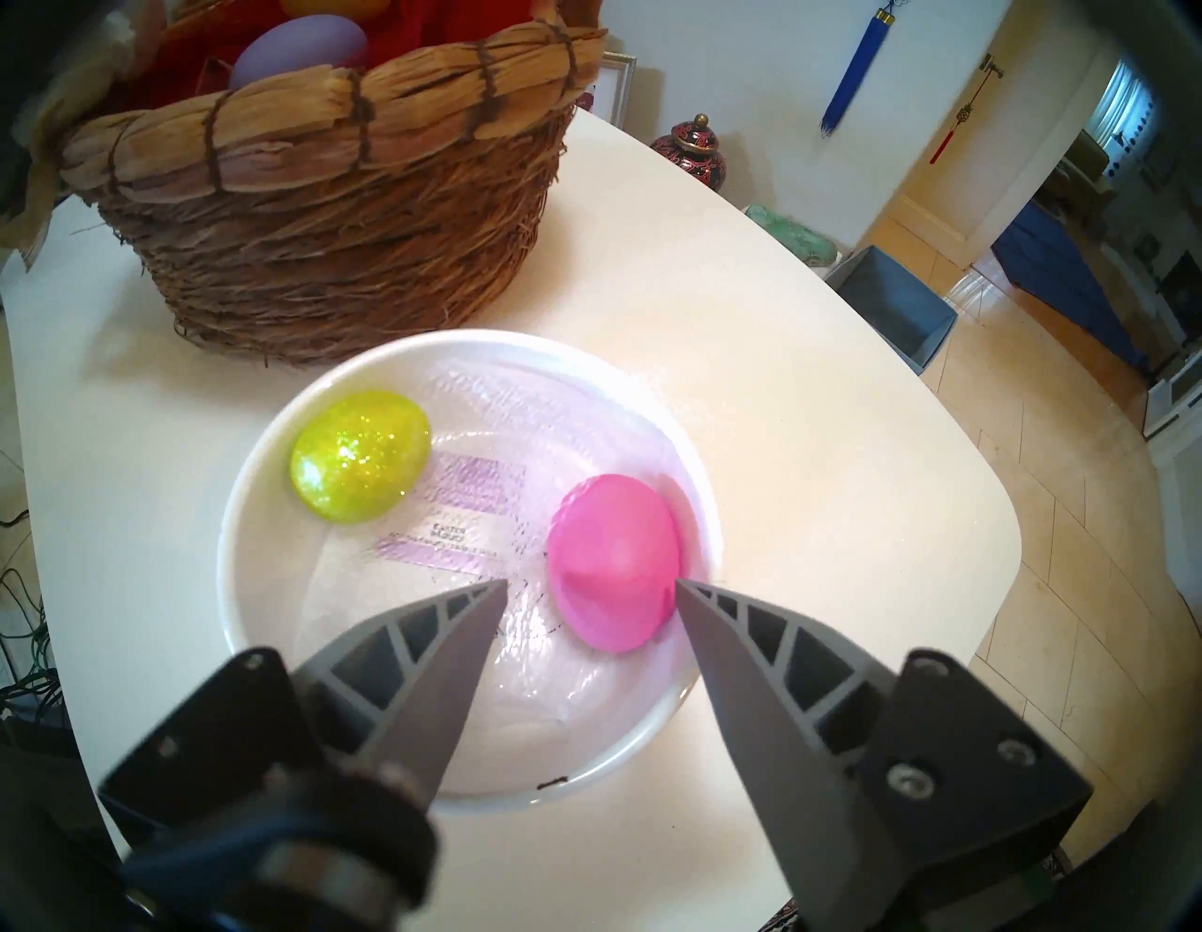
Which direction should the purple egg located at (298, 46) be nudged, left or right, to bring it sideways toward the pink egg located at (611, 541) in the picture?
right
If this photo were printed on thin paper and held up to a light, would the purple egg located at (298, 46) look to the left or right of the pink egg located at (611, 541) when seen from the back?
right
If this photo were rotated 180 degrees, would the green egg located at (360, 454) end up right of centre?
yes
